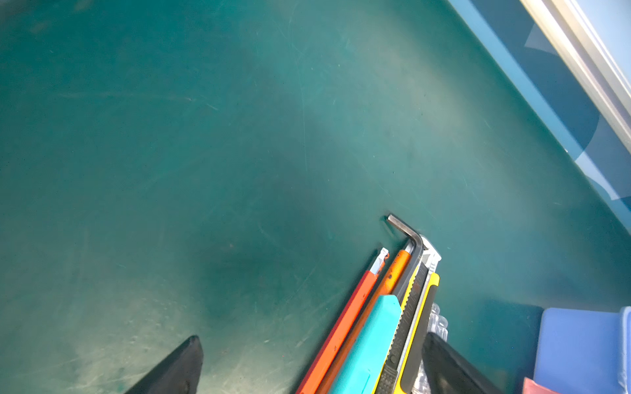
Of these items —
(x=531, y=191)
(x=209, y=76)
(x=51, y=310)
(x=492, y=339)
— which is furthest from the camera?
(x=531, y=191)

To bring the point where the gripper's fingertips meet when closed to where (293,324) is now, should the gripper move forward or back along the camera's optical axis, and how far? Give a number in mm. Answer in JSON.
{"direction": "forward", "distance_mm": 74}

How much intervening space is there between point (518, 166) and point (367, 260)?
0.300m

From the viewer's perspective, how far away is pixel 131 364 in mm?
130

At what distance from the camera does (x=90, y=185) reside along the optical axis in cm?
13.8

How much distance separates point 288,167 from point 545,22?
405 millimetres

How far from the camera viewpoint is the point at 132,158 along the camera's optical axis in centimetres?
14.8

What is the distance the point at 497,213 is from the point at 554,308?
0.125 meters

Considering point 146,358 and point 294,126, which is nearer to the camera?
point 146,358

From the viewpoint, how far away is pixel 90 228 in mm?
134

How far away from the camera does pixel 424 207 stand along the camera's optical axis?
23.9 cm

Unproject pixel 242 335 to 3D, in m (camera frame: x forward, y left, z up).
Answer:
(0.154, 0.049, -0.082)

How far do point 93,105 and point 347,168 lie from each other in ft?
0.628

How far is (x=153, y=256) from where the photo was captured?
0.143 m

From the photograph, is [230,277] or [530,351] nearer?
[230,277]

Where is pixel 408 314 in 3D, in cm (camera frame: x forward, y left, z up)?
(18.2, -8.0, -8.1)

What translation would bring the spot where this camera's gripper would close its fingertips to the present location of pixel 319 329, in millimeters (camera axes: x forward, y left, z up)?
(80, -7, -38)

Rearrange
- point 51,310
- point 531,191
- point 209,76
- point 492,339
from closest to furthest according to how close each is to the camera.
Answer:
point 51,310 < point 209,76 < point 492,339 < point 531,191

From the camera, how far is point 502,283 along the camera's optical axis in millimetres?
266

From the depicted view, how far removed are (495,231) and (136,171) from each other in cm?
37.6

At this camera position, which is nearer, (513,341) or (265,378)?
(265,378)

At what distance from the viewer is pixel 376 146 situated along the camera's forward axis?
9.01 inches

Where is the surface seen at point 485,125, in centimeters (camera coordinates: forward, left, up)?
(31.1, -24.6, 11.2)

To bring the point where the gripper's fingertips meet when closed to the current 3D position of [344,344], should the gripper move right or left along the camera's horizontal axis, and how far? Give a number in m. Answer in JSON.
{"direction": "right", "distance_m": 0.027}

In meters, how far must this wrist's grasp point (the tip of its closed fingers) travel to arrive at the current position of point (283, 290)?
0.079

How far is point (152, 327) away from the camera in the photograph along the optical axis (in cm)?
13.7
